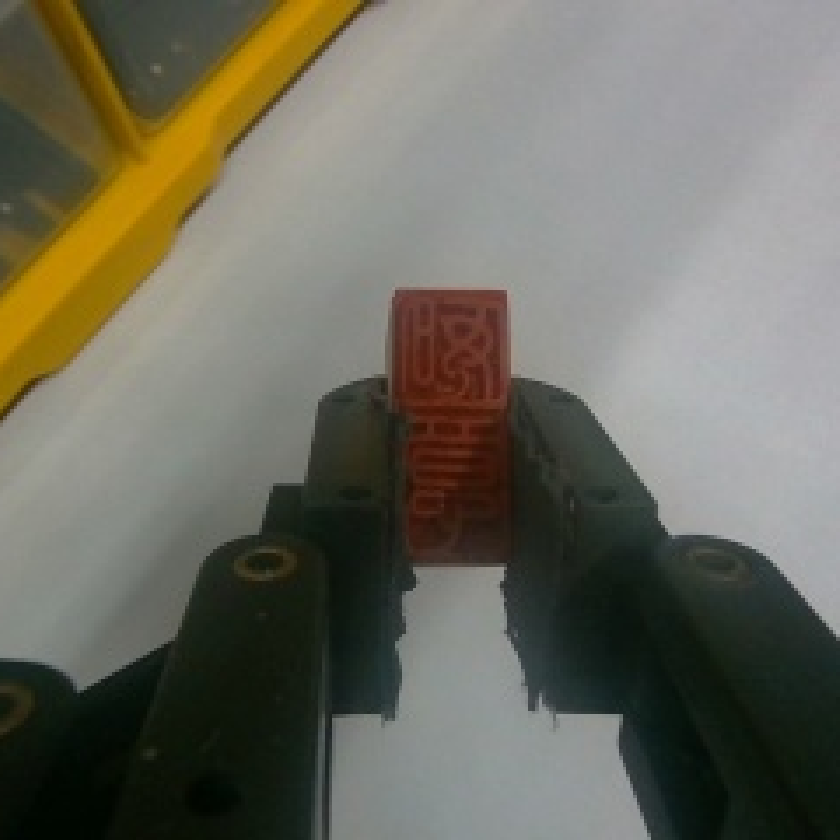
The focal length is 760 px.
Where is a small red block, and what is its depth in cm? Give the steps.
Location: (449, 428)
Opposite edges: (449, 292), (449, 565)
Apparent span = 565 − 292 = 273 px
True span ≈ 3.9 cm
Depth = focal length × true span ÷ apparent span = 760 × 3.9 ÷ 273 = 10.9 cm
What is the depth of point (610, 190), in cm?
22.6
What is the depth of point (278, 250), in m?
0.226
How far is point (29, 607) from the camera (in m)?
0.197
